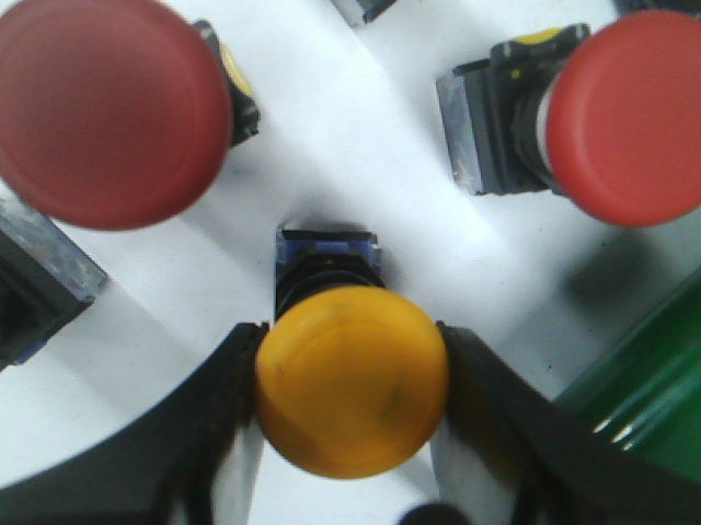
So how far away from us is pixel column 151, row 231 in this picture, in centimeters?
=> 16.1 cm or so.
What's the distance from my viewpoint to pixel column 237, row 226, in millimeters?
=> About 165 mm from the camera.
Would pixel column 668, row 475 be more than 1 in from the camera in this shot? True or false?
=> true
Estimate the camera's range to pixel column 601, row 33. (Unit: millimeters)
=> I'd estimate 94 mm.
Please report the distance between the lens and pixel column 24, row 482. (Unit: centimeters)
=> The camera is 6.3 cm from pixel column 24, row 482.
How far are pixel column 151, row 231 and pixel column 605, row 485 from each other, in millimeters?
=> It's about 136 mm.
